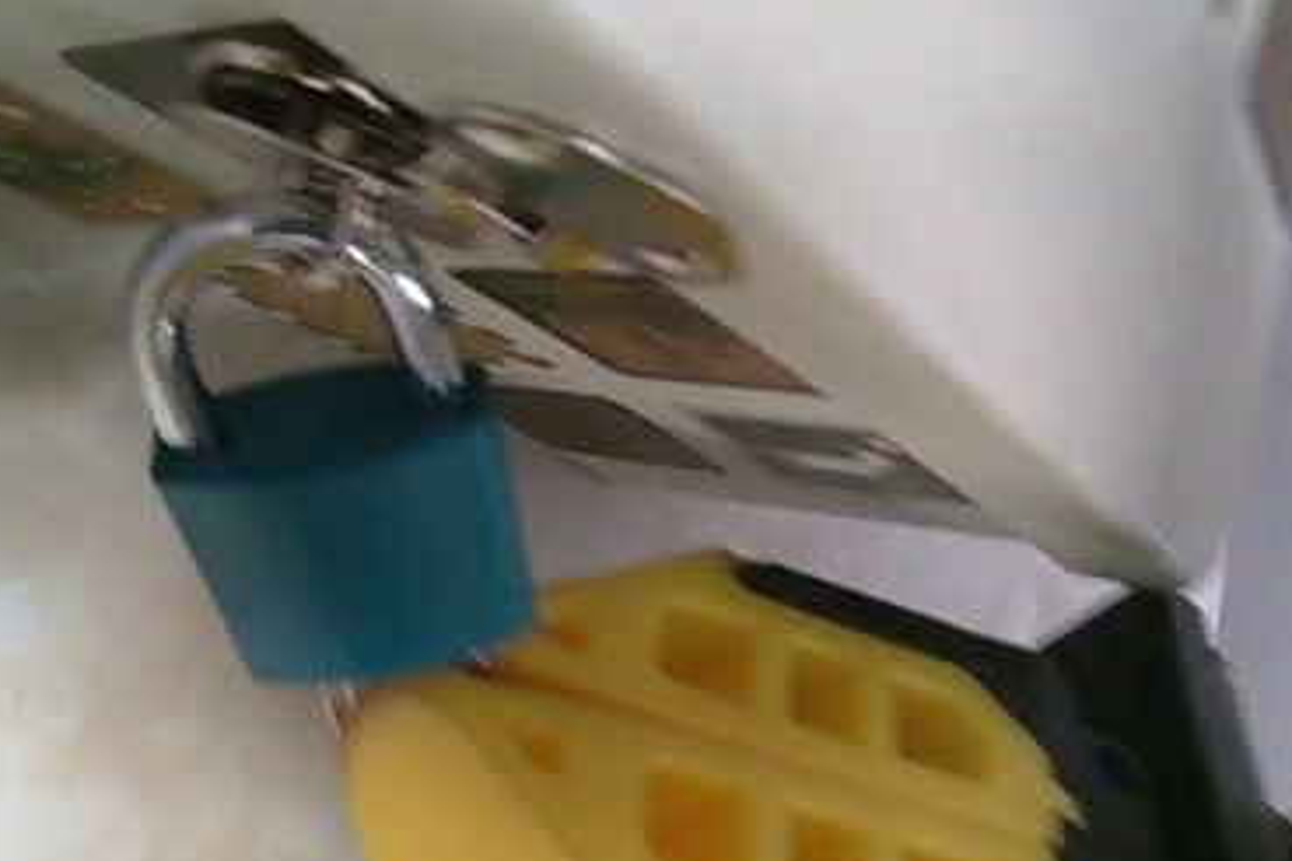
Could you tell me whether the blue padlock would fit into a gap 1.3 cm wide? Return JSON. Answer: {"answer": false}
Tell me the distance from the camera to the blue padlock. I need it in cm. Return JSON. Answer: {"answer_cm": 9.7}
